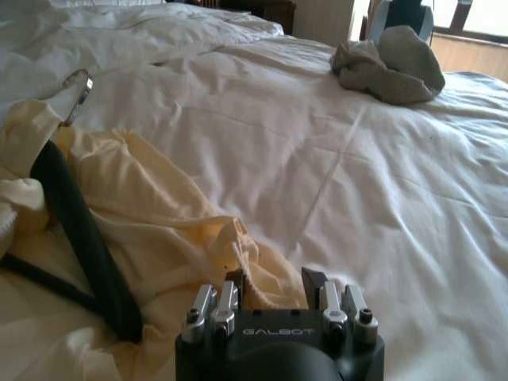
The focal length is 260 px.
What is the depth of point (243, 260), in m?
0.226
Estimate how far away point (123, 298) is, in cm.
24.3
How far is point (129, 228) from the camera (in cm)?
29.4
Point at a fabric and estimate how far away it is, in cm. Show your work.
Position in the image: (378, 67)
Opposite edges: (343, 86), (434, 55)
Apparent size = sqrt((434 - 343)**2 + (86 - 55)**2) = 96 px
Actual size ~ 29.3 cm
Depth = focal length * actual size / apparent size = 260 * 29.3 / 96 = 79.4 cm
